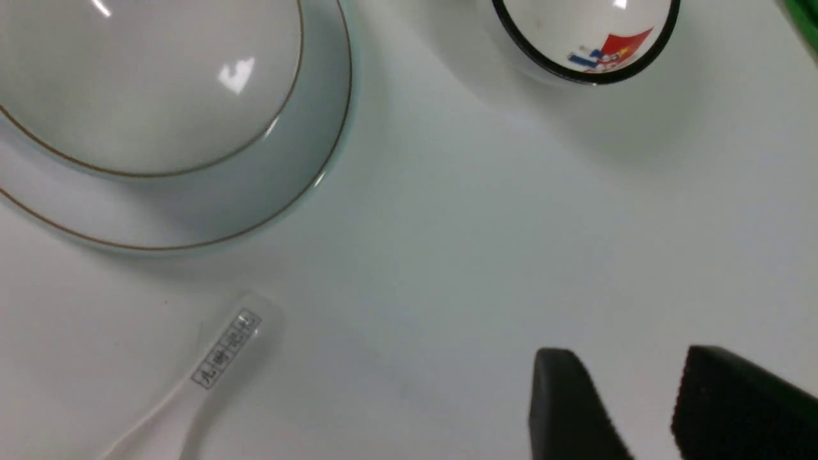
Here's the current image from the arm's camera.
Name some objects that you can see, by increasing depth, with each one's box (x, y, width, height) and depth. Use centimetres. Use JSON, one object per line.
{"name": "white bowl", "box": [0, 0, 303, 177], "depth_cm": 26.9}
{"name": "white plastic spoon", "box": [98, 295, 173, 165], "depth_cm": 27.5}
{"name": "white plate", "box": [0, 0, 356, 253], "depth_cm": 27.7}
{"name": "white bowl", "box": [477, 0, 204, 85], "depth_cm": 32.9}

